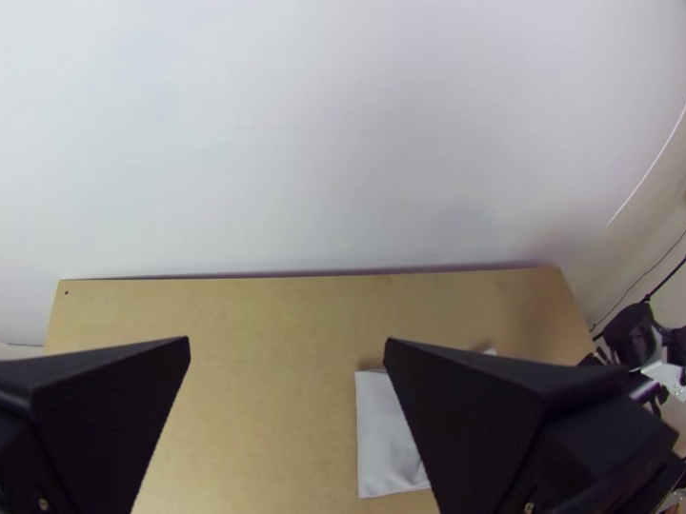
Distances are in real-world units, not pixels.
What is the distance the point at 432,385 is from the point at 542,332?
29.11 inches

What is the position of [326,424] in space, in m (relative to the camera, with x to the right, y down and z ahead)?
(-0.016, 0.236, 0.424)

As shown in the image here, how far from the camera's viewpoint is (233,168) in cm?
37.0

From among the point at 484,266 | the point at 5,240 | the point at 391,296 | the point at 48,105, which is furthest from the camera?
the point at 484,266

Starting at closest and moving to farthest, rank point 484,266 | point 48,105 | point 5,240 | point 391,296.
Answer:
point 48,105 < point 5,240 < point 391,296 < point 484,266

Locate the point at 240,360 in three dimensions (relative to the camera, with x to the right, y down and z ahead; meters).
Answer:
(-0.145, 0.151, 0.446)

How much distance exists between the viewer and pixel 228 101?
0.30m

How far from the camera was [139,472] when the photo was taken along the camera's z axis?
2.29 inches

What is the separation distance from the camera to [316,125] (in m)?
0.35

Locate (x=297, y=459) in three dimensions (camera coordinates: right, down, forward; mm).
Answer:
(-51, 274, 382)

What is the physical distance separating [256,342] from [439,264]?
1.367 ft

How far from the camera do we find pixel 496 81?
34.9 cm

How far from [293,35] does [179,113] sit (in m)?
0.14

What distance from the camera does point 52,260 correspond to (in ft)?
1.24

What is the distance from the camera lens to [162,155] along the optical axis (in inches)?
12.64

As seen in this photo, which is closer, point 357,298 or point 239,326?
point 239,326

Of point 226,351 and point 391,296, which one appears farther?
point 391,296

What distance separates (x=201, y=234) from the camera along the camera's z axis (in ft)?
1.45

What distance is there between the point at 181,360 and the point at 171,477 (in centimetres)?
37.4

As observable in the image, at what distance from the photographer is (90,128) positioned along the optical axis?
0.26 metres

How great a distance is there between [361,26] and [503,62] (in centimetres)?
19.5

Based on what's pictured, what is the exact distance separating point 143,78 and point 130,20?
66 millimetres

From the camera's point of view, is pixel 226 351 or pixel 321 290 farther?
pixel 321 290
